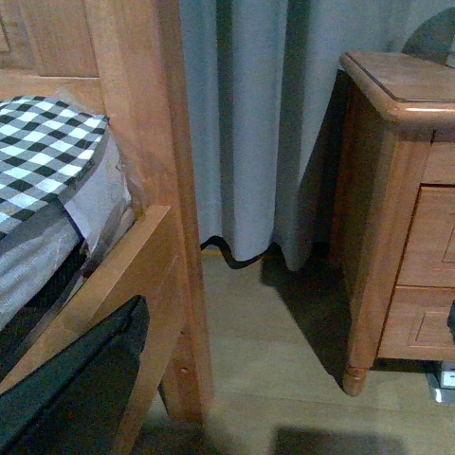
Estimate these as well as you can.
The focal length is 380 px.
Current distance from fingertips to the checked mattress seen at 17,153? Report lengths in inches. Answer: The fingertips are 9.9 in from the checked mattress seen at 17,153.
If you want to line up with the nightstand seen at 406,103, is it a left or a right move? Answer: Right.
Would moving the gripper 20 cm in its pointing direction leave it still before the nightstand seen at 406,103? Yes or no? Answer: Yes.
